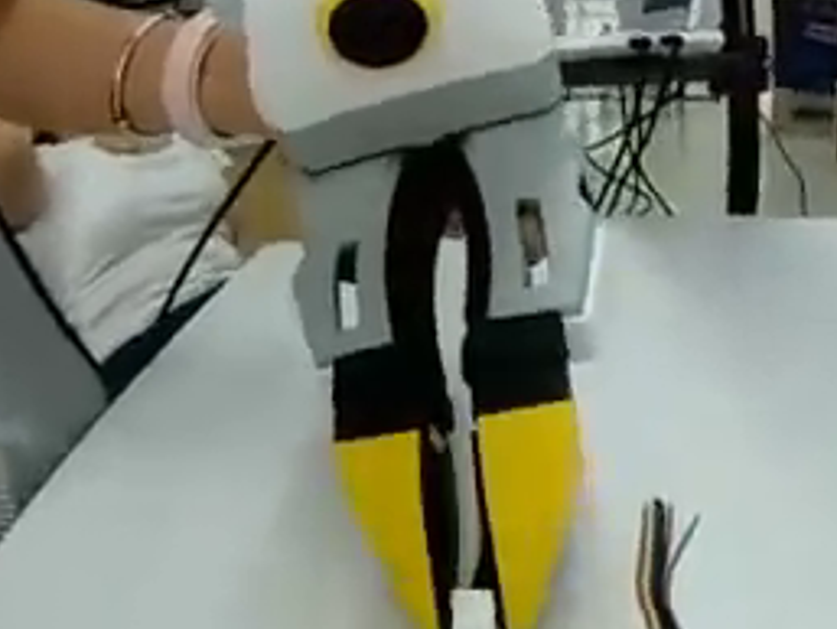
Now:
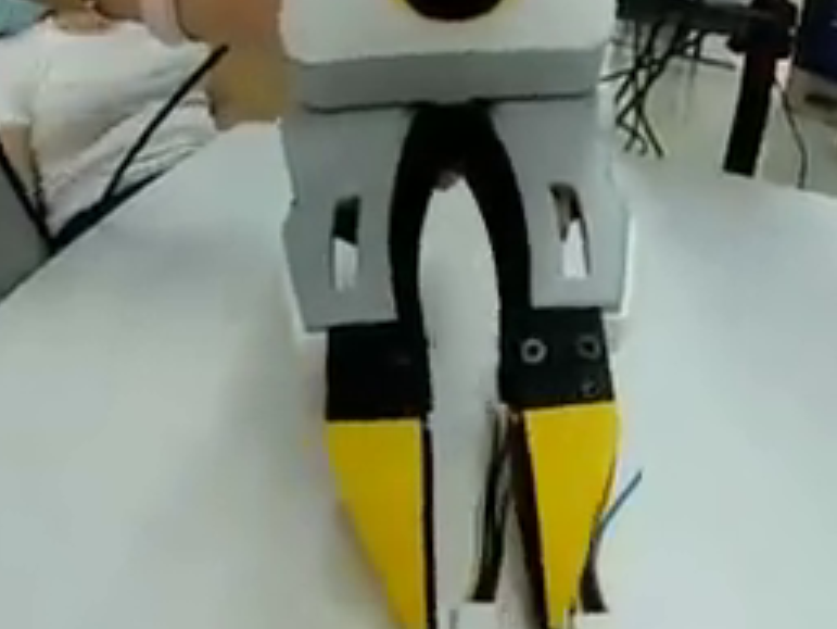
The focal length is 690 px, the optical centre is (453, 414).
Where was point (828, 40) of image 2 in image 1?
[804, 54]
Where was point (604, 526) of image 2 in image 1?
[671, 565]
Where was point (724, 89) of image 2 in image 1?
[713, 131]
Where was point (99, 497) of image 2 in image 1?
[204, 607]
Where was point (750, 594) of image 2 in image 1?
[808, 603]
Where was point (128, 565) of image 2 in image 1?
out of view
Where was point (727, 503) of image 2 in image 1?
[776, 526]
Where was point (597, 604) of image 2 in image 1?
out of view
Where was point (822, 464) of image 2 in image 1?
out of view
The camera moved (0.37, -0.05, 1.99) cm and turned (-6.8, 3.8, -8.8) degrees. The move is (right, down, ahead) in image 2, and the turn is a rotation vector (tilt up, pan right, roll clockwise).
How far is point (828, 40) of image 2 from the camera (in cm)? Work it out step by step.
In image 1: (804, 54)
Lens distortion: too large to triangulate
Depth by eye ≈ 436.0 cm
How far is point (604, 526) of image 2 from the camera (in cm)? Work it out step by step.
In image 1: (671, 565)
Lens distortion: too large to triangulate
Depth by eye ≈ 17.6 cm
